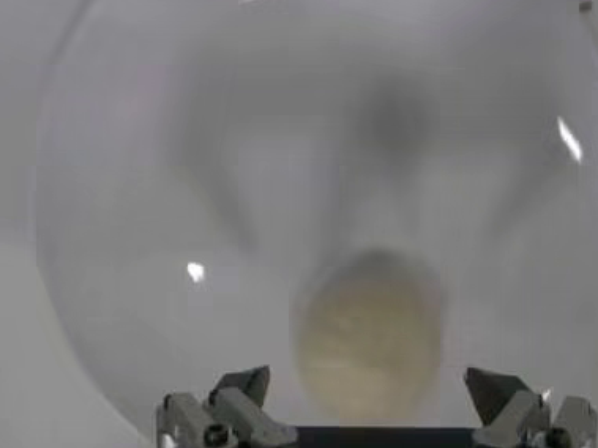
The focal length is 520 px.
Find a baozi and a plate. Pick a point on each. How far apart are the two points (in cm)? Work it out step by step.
Baozi: pixel (370, 333), depth ≈ 30.5 cm
Plate: pixel (152, 186), depth ≈ 27.4 cm
Difference in the image plane ≈ 14.3 cm
Depth difference = 30.5 - 27.4 = 3.1 cm
Straight-line distance = √(difference in the image plane² + depth difference²) = √(14.3² + 3.1²) = 14.6 cm
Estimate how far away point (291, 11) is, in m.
0.27
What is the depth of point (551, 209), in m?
0.31
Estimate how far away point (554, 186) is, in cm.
30.8
